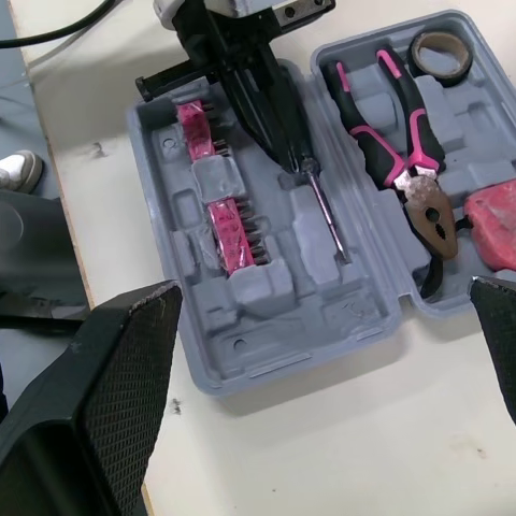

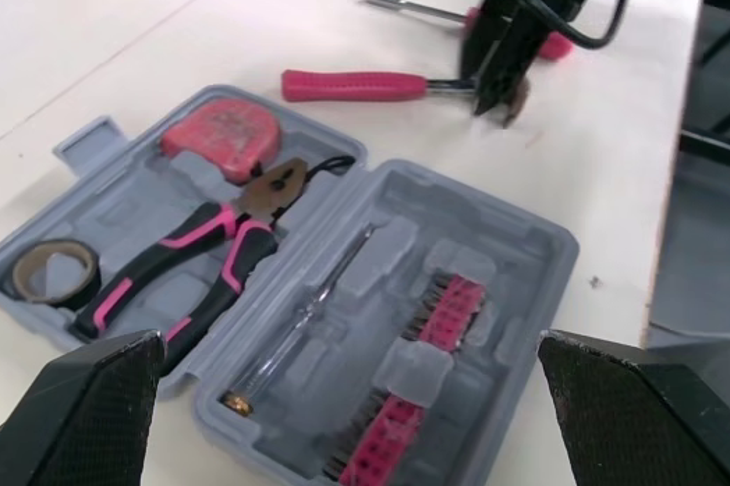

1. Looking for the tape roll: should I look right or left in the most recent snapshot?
left
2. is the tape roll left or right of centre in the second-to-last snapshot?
right
